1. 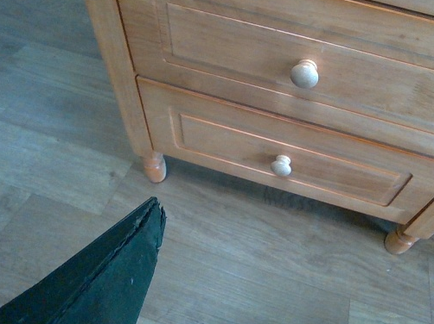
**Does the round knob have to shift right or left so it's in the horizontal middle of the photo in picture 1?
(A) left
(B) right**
(A) left

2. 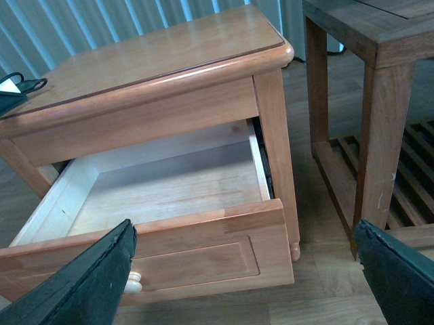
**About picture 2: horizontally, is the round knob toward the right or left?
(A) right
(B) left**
(B) left

